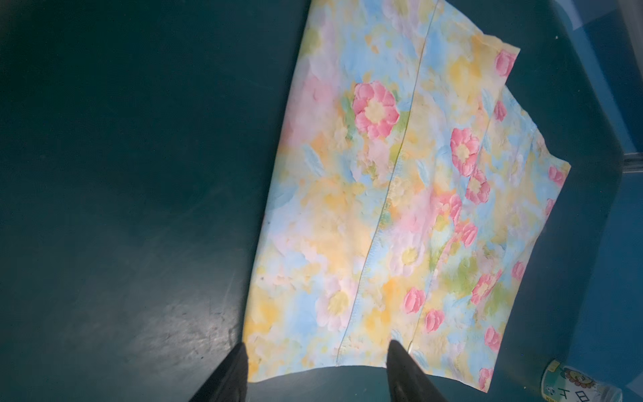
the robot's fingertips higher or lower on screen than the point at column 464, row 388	higher
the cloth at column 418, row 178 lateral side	right
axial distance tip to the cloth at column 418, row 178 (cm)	15.8
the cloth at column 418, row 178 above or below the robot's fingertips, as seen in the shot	above
